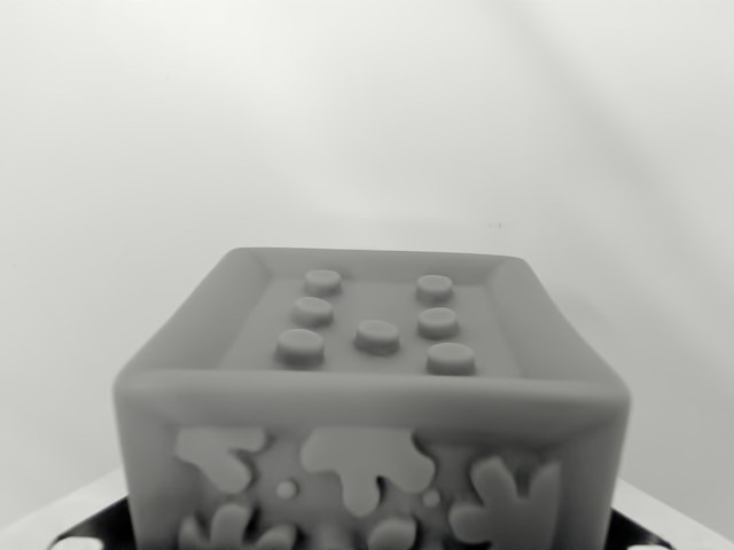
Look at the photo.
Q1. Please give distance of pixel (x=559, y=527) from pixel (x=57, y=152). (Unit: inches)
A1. 5.6

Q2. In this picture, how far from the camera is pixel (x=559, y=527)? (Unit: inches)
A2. 3.0

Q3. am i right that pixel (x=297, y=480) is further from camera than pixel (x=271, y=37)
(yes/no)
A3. No.

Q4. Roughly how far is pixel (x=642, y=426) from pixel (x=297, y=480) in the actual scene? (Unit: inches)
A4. 5.3

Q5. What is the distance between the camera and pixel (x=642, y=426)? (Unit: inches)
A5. 6.8

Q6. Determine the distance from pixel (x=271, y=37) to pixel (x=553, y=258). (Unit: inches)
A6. 3.6

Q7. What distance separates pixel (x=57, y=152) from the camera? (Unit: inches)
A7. 5.9

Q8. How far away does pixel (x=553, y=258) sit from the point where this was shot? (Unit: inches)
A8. 6.2

